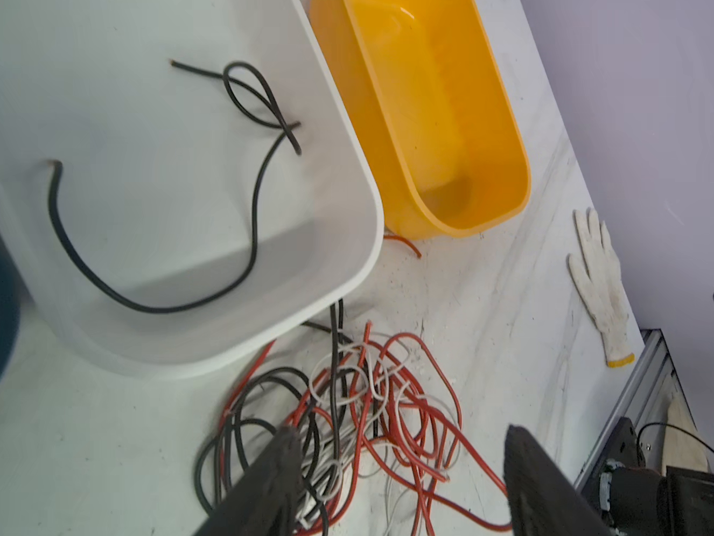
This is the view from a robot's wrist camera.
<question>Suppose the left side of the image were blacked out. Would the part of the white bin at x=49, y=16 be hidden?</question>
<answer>yes</answer>
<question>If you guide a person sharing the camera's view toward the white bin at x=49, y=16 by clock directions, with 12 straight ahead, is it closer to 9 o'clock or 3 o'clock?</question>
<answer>9 o'clock</answer>
